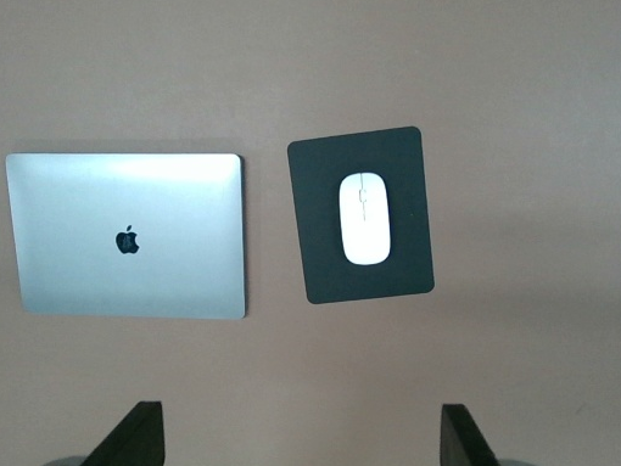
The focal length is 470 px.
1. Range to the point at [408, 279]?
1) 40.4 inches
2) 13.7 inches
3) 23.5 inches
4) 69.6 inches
3
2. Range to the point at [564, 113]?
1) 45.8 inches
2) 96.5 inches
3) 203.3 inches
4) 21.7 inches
4
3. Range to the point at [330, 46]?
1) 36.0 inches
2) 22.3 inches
2
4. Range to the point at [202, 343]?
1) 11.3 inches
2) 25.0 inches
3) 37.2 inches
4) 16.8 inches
2
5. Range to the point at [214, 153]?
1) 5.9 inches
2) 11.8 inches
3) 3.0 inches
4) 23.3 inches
4
